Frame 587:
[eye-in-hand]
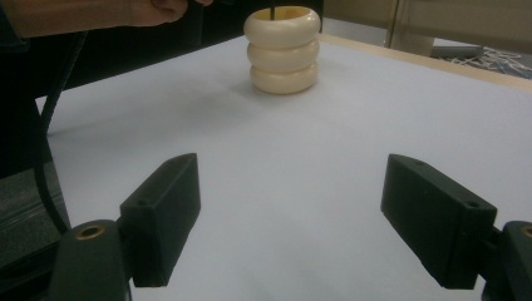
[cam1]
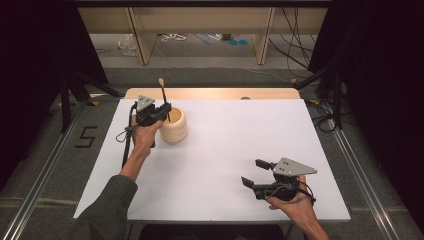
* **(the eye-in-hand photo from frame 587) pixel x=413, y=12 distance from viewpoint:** 1491 mm
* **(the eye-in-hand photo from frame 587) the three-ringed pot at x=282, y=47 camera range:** 348 mm
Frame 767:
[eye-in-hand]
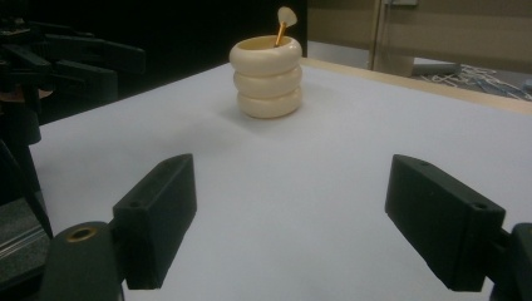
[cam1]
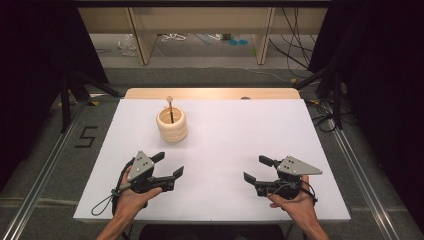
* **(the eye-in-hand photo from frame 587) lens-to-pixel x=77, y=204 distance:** 259 mm
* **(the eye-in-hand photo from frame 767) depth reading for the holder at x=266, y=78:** 369 mm
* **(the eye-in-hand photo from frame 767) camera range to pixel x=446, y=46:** 1412 mm
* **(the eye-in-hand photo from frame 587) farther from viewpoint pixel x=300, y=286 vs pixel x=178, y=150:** Pixel x=178, y=150
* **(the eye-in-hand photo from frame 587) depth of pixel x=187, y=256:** 207 mm
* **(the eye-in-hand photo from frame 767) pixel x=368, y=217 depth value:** 241 mm
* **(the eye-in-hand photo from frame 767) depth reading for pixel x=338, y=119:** 386 mm
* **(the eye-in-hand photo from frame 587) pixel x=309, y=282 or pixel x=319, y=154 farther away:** Pixel x=319, y=154
